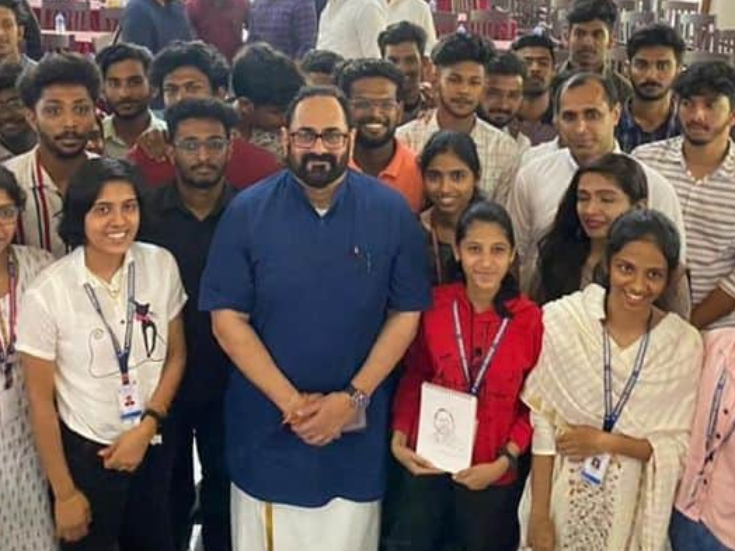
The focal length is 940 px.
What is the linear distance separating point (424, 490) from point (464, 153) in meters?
0.89

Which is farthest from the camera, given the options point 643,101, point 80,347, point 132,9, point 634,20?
point 634,20

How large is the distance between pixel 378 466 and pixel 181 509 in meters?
0.83

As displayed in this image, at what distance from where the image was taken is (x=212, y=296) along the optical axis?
6.96ft

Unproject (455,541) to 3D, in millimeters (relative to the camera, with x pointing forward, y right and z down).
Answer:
(2626, 243, 740)

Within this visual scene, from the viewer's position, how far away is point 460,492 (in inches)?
91.4

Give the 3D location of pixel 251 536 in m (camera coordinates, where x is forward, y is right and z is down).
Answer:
(2.39, -0.29, 0.66)

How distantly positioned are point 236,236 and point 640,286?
2.92 ft

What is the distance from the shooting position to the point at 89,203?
2.09m

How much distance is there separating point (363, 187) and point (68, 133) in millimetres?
836

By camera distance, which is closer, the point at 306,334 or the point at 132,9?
the point at 306,334

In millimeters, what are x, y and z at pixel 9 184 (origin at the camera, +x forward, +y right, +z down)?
(2066, -793, -202)

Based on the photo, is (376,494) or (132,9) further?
(132,9)

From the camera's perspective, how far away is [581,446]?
2.11m

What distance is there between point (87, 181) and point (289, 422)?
713 millimetres

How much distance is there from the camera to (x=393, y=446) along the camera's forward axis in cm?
232

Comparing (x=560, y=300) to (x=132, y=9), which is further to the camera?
(x=132, y=9)

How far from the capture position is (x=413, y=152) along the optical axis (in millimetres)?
2887

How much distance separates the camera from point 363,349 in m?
2.20

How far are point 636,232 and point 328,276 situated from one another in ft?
2.22

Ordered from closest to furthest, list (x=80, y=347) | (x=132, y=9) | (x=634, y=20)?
(x=80, y=347) → (x=132, y=9) → (x=634, y=20)

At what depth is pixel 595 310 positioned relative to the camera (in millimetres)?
2113

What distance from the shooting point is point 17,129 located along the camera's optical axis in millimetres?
2946
